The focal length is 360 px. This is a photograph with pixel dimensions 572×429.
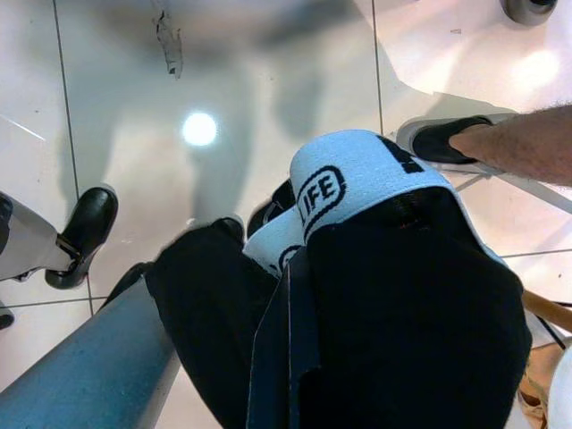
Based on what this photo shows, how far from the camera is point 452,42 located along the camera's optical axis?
683mm

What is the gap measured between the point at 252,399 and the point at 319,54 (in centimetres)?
69.2

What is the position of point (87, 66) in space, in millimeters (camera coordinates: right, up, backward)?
(-356, 256, -654)

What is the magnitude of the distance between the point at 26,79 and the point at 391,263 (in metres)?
0.787

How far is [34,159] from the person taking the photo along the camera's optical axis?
2.162ft

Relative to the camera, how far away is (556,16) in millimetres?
683

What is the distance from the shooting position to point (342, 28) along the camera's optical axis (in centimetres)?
67.5

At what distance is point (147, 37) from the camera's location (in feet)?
2.153

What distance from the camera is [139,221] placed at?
2.236ft

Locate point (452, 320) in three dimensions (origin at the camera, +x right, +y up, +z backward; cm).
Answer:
(3.4, -2.3, -7.5)

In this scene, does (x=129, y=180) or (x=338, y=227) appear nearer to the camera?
(x=338, y=227)

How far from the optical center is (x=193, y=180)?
2.239 ft

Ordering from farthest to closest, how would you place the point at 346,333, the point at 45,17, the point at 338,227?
the point at 45,17
the point at 338,227
the point at 346,333

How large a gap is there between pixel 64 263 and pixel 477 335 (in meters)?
0.657

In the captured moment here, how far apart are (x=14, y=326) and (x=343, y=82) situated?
76.5 centimetres

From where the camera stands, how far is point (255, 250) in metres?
0.140

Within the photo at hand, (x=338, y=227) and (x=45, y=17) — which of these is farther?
(x=45, y=17)

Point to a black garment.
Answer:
(393, 295)
